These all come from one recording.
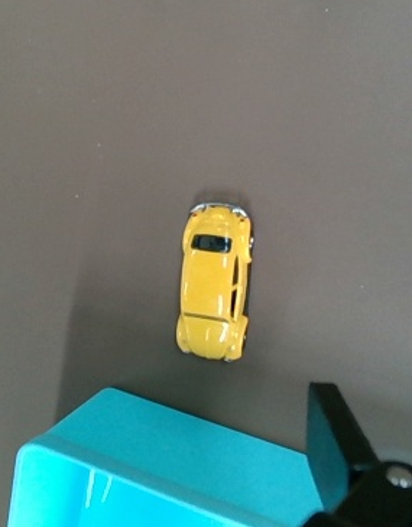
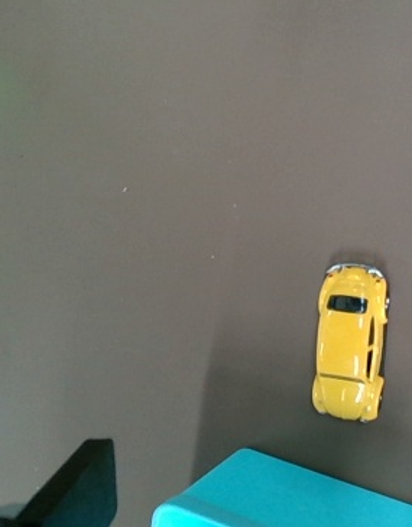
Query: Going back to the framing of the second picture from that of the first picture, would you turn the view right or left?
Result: Left.
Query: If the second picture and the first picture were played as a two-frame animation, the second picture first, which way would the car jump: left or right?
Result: Left.
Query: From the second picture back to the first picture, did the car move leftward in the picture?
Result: Yes.
